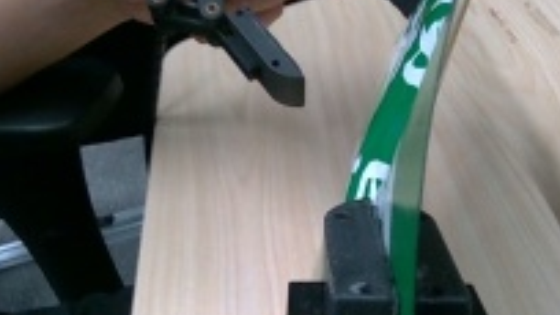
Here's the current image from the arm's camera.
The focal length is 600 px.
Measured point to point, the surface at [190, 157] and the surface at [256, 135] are 4.8 centimeters apart.
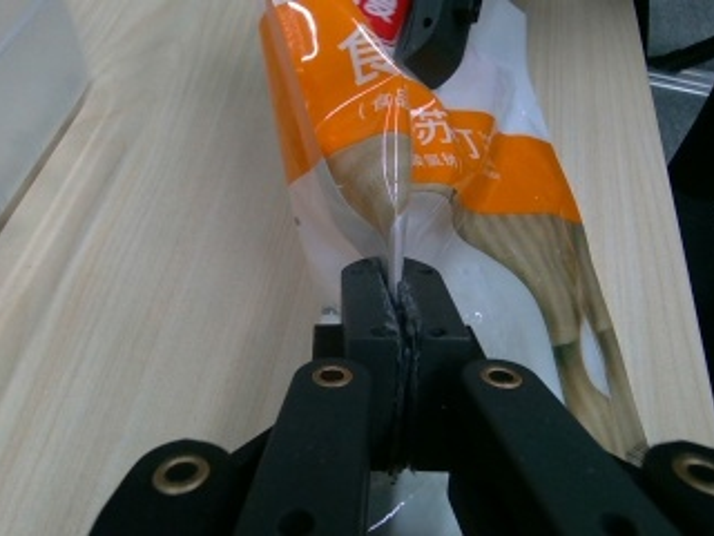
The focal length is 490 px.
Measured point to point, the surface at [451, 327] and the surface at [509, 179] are 8.9 centimeters apart.
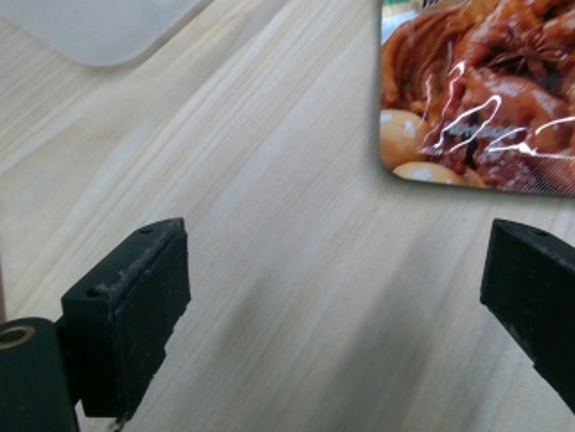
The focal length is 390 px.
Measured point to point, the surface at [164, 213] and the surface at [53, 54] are 9.7 centimeters apart.
